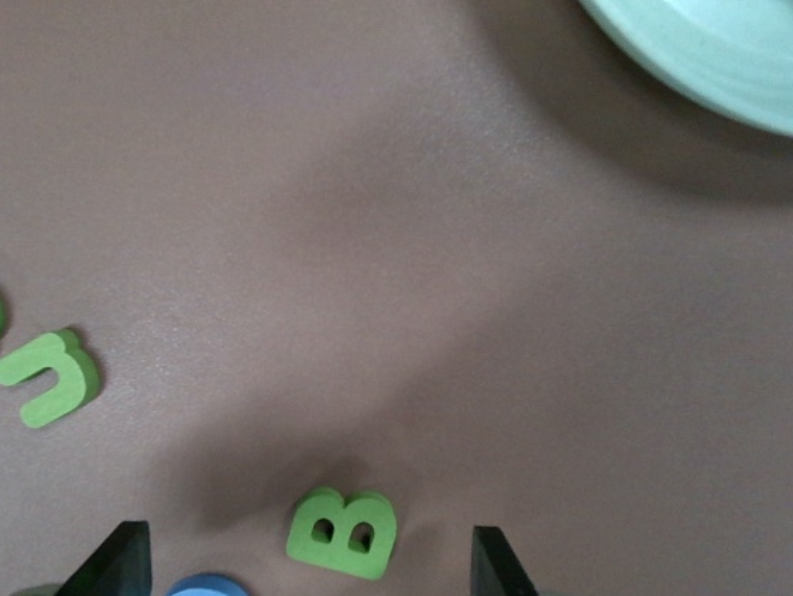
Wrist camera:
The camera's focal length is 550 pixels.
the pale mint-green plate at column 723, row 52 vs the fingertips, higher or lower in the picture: higher
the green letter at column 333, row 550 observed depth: 162 millimetres
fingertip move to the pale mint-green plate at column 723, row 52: 108 millimetres right, 140 millimetres up, 11 millimetres back
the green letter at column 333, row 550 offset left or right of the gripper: 7 millimetres right
